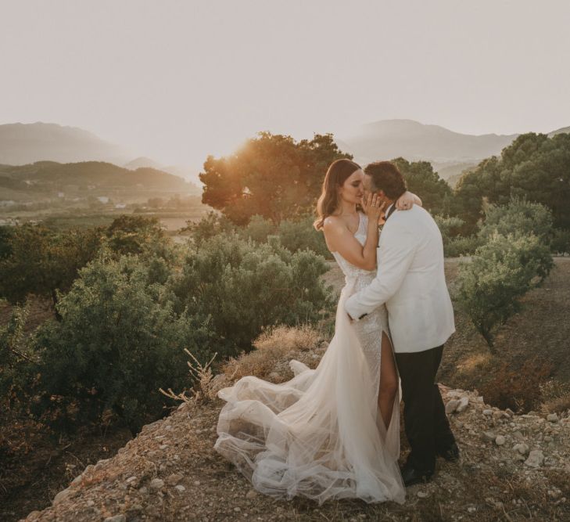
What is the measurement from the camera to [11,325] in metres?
7.86

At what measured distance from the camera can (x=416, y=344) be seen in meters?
3.32

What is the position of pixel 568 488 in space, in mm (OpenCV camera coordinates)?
(2291, 1837, 3438)

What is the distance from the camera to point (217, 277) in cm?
1126

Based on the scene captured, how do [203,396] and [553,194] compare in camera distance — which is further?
[553,194]

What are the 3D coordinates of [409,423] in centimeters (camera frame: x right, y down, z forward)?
(104, 136, 357)

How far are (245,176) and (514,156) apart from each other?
2129 centimetres

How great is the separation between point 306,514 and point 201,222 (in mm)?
25921

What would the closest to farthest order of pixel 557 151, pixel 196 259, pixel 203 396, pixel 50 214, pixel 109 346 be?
pixel 203 396 → pixel 109 346 → pixel 196 259 → pixel 557 151 → pixel 50 214

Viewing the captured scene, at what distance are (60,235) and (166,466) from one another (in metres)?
23.0

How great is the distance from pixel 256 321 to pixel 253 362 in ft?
12.6

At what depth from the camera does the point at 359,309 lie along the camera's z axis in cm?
341

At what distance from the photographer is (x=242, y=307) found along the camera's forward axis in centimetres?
1027

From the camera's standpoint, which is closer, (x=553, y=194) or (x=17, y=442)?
(x=17, y=442)

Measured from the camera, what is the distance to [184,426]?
15.4 ft

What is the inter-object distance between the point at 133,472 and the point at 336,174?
10.4 ft

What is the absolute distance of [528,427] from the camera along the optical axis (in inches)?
177

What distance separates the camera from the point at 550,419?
469cm

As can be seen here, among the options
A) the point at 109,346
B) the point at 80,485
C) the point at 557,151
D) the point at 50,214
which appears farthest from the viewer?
the point at 50,214

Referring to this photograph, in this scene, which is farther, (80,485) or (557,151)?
(557,151)

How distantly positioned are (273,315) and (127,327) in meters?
3.83

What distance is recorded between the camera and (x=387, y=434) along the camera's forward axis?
3723 mm

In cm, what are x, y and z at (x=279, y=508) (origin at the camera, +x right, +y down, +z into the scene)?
(-4, 194, 334)
